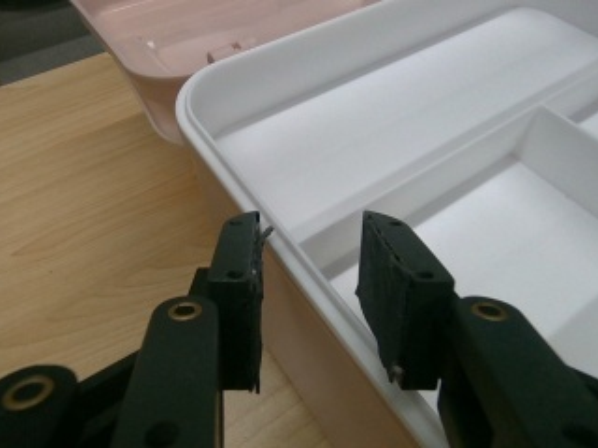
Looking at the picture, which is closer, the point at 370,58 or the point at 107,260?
the point at 370,58

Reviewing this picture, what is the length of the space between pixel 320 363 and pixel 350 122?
0.10 m

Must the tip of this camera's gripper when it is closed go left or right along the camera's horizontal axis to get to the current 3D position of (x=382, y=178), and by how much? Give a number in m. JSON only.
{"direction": "right", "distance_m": 0.029}

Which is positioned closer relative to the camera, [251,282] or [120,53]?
[251,282]

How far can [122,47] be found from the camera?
20.0 centimetres

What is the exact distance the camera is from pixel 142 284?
0.23 m

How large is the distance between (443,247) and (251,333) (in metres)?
0.09

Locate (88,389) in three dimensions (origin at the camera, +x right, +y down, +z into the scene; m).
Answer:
(-0.032, 0.025, 0.059)

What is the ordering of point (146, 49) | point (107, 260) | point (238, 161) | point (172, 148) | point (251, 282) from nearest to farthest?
1. point (251, 282)
2. point (238, 161)
3. point (146, 49)
4. point (107, 260)
5. point (172, 148)

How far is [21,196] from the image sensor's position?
0.27 meters

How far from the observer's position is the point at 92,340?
214mm

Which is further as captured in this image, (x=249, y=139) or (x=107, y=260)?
(x=107, y=260)

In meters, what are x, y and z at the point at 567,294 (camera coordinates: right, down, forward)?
(0.083, 0.022, 0.131)

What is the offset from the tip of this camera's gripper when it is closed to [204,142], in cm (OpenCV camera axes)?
(-2.9, -3.2, 0.5)

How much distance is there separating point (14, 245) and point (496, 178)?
0.27 m

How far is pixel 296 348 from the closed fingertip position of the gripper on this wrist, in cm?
4.8

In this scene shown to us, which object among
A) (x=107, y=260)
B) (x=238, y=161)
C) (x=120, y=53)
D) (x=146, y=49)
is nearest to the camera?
(x=238, y=161)

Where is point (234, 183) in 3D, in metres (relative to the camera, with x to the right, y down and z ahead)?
(-0.017, -0.011, 0.108)

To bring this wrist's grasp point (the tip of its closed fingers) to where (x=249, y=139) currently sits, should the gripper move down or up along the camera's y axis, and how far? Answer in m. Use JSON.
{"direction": "up", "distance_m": 0.042}

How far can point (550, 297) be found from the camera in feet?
0.43

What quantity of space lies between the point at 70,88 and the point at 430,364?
1.212 ft

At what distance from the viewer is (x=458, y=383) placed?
69mm

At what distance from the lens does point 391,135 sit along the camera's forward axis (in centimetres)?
16.6

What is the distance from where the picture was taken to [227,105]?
15.9cm

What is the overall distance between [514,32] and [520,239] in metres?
0.13

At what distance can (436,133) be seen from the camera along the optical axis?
0.550ft

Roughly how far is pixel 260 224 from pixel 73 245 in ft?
0.66
